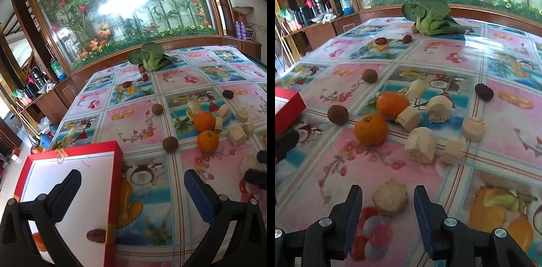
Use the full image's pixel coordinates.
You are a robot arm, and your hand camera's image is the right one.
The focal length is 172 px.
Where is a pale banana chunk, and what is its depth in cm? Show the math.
Position in the image: (389, 200)
Endpoints: (383, 182), (400, 212)
Size in the image = √((400 − 383)² + (212 − 182)²) = 34 px
Actual size ≈ 2.4 cm
Distance from the camera = focal length × actual size ÷ size in the image = 172 × 2.4 ÷ 34 = 12.1 cm
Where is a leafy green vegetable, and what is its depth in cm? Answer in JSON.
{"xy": [430, 19], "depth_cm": 31.3}
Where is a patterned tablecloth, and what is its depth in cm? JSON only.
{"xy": [523, 129], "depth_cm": 14.7}
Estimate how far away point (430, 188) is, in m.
0.133
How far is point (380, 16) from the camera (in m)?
1.072
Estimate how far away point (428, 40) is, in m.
0.328
